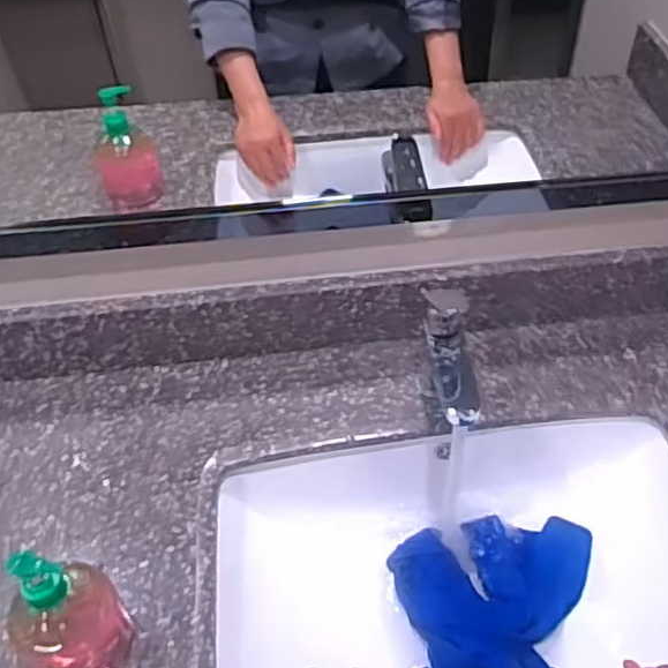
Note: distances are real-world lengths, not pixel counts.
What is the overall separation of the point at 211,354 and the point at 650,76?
0.922 m

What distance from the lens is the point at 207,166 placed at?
3.963ft

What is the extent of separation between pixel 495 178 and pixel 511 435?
1.819 ft

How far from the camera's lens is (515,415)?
85.4 cm

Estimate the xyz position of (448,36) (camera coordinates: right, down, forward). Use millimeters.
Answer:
(196, -508, 1269)

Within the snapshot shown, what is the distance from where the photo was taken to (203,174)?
1.193 metres

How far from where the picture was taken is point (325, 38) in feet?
4.360

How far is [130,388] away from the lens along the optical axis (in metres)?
0.894

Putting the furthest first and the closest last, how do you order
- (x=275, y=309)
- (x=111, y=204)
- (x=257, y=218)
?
(x=257, y=218), (x=111, y=204), (x=275, y=309)

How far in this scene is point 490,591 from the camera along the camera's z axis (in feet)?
2.774

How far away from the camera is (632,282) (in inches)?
35.36

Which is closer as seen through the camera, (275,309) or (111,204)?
(275,309)

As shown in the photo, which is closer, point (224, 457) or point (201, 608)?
point (201, 608)

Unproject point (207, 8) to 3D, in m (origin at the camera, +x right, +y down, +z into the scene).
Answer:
(-0.204, -0.528, 1.244)

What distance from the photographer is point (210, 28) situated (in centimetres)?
125.7

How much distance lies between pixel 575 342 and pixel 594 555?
26.0 cm

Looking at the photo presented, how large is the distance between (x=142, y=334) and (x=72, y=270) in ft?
0.582

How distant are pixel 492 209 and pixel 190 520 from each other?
2.436 ft

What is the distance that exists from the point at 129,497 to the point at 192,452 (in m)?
0.078

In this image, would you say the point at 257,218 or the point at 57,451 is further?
the point at 257,218

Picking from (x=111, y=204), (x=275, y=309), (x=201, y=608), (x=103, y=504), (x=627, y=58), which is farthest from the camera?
(x=627, y=58)

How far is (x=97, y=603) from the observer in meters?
0.648

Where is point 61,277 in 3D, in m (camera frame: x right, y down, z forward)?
(-0.335, -0.070, 0.962)
